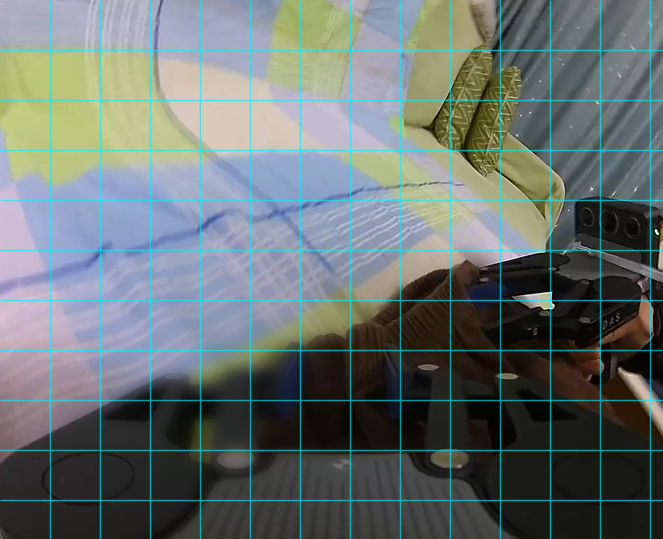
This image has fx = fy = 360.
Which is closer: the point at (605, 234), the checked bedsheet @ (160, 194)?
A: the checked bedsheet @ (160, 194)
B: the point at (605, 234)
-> A
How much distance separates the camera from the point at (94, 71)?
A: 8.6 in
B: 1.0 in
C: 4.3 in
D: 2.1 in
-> A
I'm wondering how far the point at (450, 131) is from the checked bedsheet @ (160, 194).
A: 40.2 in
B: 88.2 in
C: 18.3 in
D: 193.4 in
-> A
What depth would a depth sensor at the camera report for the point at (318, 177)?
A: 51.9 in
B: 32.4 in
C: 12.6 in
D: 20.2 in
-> C
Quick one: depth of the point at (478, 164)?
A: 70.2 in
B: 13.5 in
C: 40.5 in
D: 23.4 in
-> C
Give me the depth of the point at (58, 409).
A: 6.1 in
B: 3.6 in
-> B
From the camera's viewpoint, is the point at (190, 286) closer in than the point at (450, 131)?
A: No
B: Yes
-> B
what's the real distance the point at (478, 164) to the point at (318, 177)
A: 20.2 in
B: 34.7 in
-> B
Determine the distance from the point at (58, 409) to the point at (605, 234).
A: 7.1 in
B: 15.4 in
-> B
